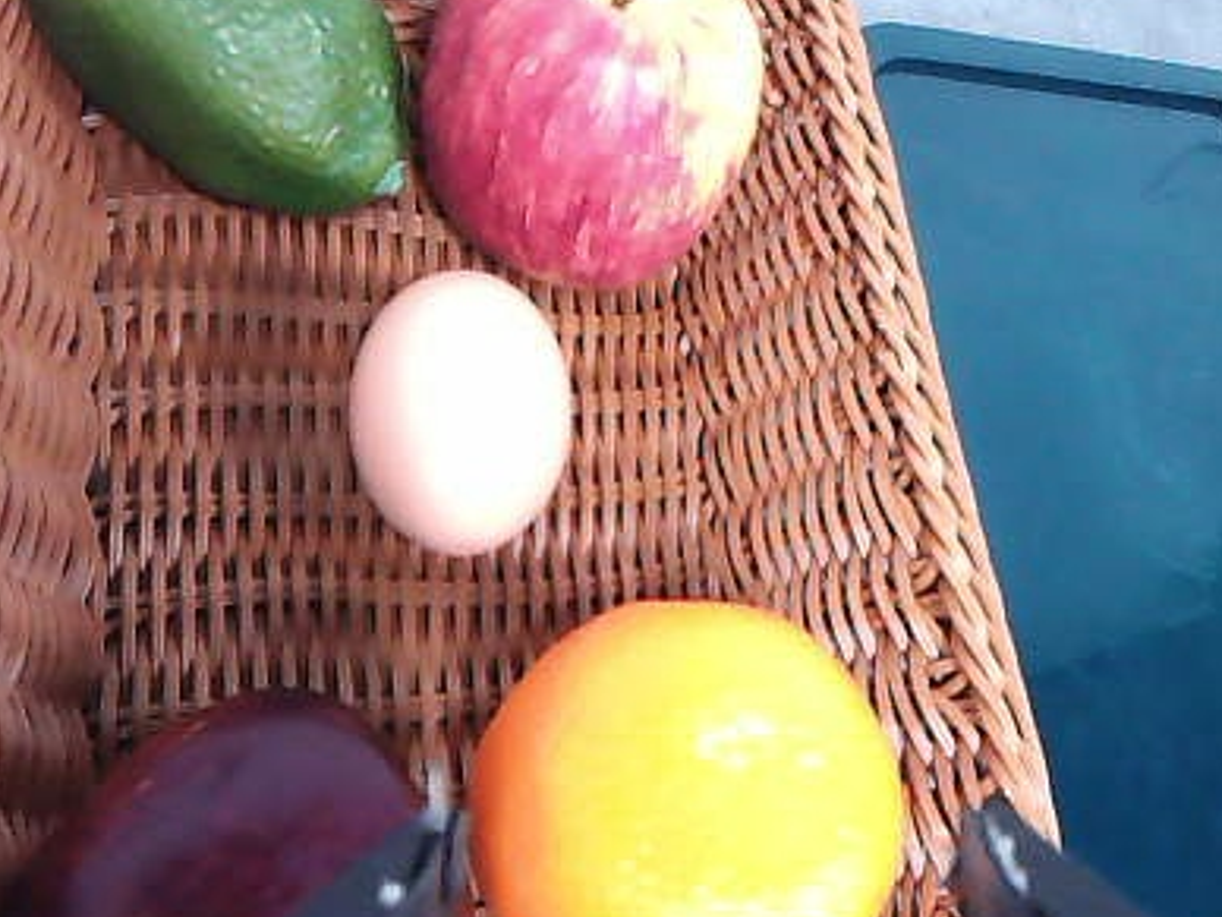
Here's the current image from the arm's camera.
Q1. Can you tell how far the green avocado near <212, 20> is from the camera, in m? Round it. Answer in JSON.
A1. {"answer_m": 0.27}

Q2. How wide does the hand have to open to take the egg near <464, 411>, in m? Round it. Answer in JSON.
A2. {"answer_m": 0.04}

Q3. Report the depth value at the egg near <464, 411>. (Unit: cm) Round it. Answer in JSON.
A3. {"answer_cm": 27}

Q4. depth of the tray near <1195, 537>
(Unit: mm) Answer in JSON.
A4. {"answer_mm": 387}

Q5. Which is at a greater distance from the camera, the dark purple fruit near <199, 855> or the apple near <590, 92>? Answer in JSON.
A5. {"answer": "apple"}

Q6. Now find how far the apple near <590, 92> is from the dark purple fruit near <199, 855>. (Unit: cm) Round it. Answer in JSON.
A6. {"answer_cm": 16}

